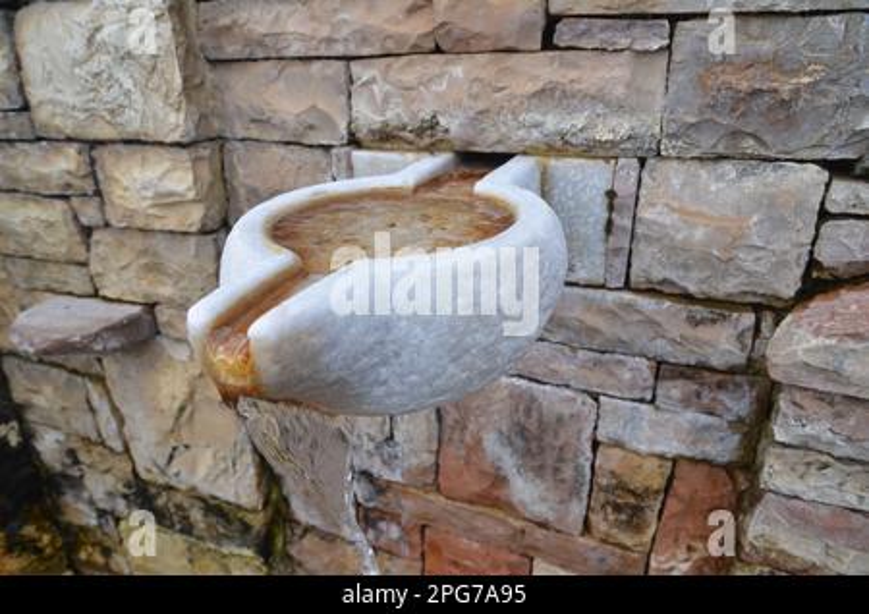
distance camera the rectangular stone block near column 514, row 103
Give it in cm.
86.3

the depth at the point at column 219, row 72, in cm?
101.0

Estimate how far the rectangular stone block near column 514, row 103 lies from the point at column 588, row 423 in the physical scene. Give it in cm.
48.0

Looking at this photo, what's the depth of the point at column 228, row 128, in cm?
104.8

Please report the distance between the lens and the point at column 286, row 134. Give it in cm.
100.4

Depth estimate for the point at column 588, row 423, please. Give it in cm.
101.2

